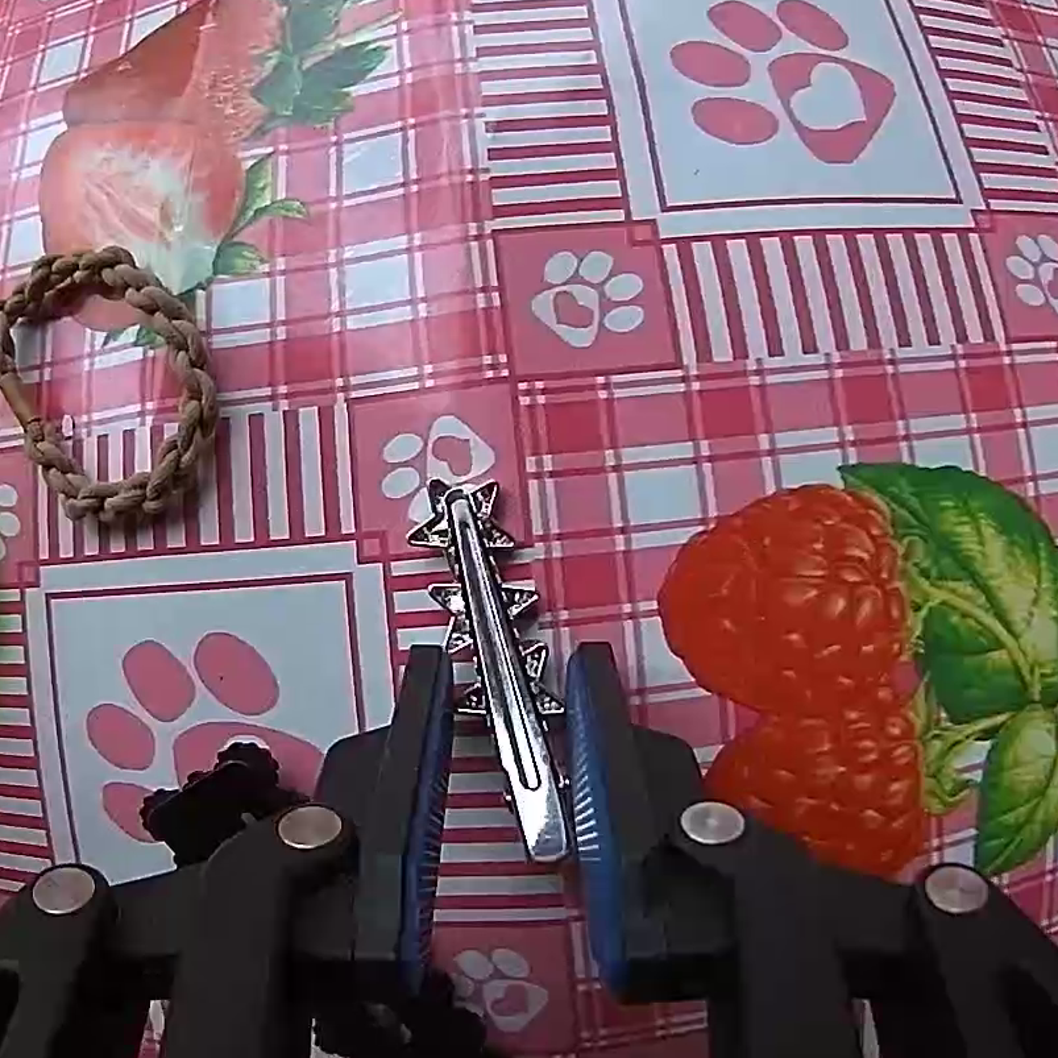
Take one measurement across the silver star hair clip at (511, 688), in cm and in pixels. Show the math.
True size ≈ 6.5 cm
Edge pixels: (445, 481), (565, 857)
Apparent size = √((565 - 445)² + (857 - 481)²) = 395 px
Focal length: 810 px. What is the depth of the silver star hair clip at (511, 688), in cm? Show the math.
Depth = focal length × true size / apparent size = 810 × 6.5 / 395 = 13.3 cm
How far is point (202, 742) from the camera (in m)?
0.134
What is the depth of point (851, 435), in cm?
13.5
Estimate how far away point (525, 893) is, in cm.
12.6
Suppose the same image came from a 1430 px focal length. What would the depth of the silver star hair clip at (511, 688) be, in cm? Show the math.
Depth = focal length × true size / apparent size = 1430 × 6.5 / 395 = 23.5 cm
